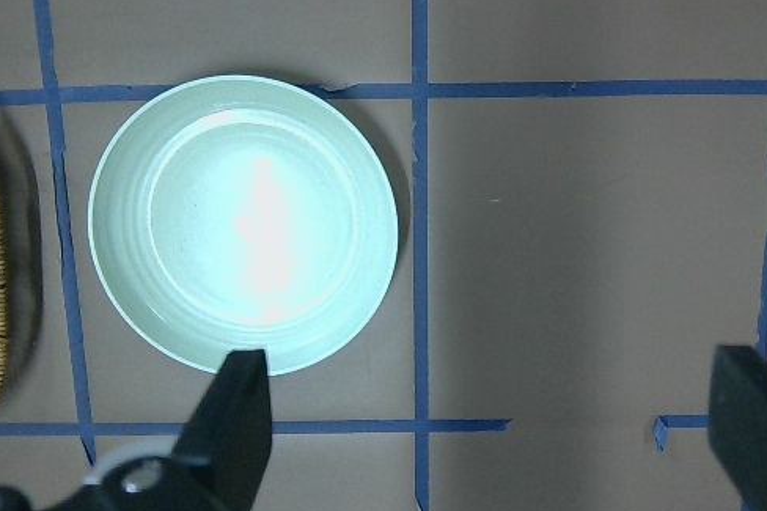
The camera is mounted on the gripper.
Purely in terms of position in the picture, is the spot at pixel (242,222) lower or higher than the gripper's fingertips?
higher
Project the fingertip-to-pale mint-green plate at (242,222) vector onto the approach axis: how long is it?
0.315 m
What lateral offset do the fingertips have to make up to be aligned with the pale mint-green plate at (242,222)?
left by 0.144 m
